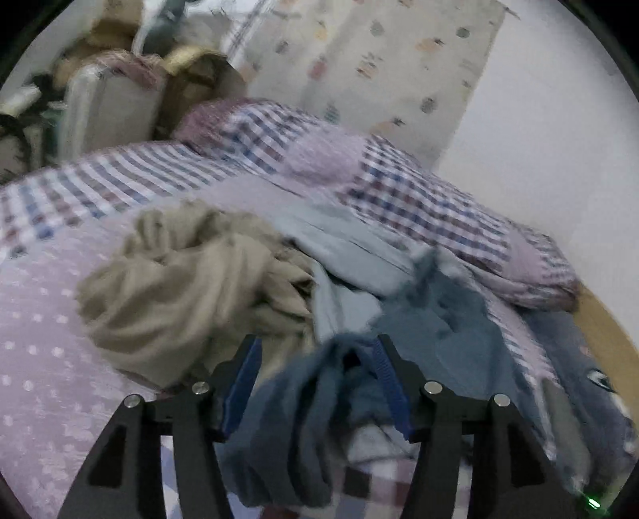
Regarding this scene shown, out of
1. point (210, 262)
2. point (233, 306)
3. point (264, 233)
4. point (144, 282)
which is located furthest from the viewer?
point (264, 233)

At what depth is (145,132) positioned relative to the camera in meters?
0.795

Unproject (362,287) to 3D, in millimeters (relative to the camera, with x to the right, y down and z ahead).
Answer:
(69, 16, 353)

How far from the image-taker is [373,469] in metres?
0.151

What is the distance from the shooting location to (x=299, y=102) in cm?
103.6

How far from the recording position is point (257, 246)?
0.778 ft

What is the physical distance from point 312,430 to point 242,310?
0.329 ft

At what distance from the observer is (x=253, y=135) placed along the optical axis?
2.177 ft

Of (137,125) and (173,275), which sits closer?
(173,275)

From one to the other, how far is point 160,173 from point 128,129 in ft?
2.190

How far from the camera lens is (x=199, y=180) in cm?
47.7

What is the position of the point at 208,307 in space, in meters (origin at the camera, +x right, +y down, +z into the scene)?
(-0.072, 0.021, 0.155)

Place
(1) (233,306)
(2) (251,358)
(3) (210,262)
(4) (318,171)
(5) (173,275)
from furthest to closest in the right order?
1. (4) (318,171)
2. (3) (210,262)
3. (1) (233,306)
4. (5) (173,275)
5. (2) (251,358)

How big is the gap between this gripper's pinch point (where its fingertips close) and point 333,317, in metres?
0.133

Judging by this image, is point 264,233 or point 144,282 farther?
point 264,233

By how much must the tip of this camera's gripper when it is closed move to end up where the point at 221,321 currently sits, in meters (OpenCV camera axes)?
(-0.062, -0.005, 0.023)

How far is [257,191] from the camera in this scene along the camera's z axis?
55.8 cm

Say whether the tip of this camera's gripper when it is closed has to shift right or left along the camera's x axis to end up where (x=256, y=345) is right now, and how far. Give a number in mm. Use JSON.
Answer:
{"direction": "left", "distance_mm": 26}

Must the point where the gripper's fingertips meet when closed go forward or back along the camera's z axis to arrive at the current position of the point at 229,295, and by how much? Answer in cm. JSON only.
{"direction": "forward", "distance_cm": 4.1}

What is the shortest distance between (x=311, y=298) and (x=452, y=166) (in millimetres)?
1198

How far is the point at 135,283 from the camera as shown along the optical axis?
12.2cm

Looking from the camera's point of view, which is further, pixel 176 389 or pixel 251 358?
pixel 176 389

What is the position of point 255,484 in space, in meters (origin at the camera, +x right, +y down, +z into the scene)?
(-0.037, 0.128, 0.107)

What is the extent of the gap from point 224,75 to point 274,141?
34.69 inches

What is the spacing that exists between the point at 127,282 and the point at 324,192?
644 mm

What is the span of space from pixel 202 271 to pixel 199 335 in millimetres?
63

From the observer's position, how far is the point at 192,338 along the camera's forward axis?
13.4cm
